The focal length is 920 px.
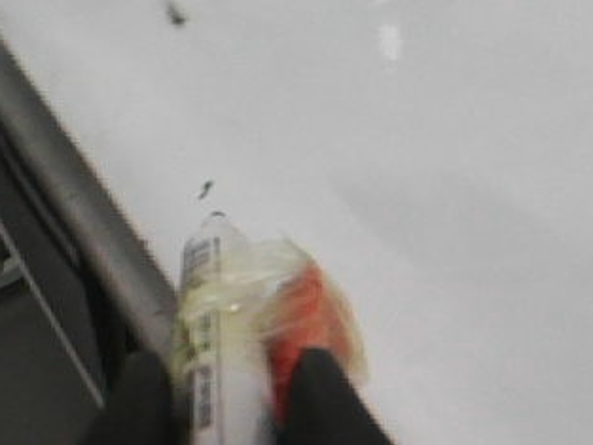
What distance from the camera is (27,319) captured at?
1345 mm

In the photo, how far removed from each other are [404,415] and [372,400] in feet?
0.033

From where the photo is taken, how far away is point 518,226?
9.18 inches

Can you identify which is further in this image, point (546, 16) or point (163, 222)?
point (163, 222)

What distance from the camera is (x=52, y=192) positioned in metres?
0.337

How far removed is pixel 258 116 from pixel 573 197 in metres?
0.102

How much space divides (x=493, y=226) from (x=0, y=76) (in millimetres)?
223

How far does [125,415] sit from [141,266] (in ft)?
0.707

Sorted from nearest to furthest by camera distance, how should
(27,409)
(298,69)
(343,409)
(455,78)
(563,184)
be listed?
(343,409) → (563,184) → (455,78) → (298,69) → (27,409)

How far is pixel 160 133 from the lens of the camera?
312 mm

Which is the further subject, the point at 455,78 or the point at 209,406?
the point at 455,78

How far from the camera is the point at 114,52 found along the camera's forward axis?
33.2 cm

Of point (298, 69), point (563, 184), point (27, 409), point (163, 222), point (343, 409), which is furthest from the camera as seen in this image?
point (27, 409)

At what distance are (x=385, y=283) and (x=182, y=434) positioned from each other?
0.159 meters

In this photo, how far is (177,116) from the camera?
1.011ft

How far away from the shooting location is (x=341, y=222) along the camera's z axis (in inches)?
10.38

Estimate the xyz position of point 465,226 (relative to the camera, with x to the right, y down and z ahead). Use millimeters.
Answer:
(43, 1, 241)

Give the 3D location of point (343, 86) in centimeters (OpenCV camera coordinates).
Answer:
(1.4, -4.0, 26.9)

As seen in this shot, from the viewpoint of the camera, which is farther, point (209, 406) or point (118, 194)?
point (118, 194)

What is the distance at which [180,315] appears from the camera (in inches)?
4.86

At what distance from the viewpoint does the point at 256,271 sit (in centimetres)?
13.3

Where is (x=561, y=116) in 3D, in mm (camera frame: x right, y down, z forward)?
(64, -26, 230)

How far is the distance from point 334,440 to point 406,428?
15.7cm
